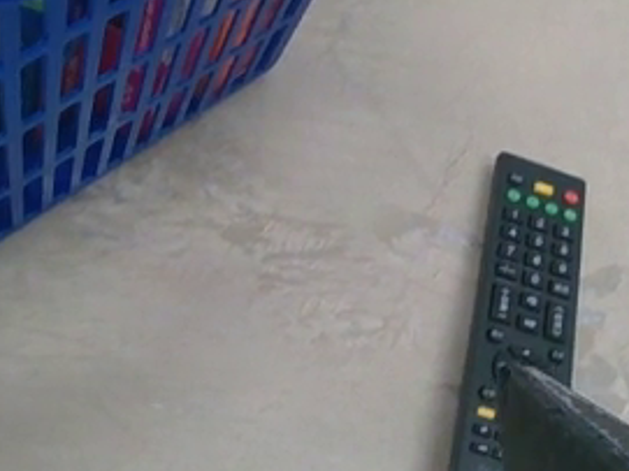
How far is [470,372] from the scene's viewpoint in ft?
1.275

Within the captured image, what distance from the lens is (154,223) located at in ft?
1.334

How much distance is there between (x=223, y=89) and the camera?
0.424 metres

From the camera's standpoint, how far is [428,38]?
19.58 inches

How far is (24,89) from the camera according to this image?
0.936ft

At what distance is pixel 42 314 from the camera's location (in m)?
0.375

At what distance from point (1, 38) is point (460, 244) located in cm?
25.8

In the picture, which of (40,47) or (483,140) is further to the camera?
(483,140)

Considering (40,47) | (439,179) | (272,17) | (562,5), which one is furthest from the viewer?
(562,5)

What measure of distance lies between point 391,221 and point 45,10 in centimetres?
22.4

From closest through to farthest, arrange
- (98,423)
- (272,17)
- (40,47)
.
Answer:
(40,47)
(98,423)
(272,17)

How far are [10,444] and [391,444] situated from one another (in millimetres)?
156

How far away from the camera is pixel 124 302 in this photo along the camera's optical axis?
386mm

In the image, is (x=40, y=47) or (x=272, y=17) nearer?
(x=40, y=47)

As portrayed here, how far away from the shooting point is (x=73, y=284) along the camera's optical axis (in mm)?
384

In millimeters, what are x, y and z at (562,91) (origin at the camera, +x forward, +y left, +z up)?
(503, -136, 79)

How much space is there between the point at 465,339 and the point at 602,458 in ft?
1.035

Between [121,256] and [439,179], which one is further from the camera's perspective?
[439,179]

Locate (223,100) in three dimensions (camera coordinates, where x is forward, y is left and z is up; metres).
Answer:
(0.446, 0.045, 0.066)

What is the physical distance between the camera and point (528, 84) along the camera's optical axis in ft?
1.637

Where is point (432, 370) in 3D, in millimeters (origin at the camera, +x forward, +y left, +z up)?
(407, -53, -60)

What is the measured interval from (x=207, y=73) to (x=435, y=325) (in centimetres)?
15.3

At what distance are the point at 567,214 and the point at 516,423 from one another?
12.58 inches
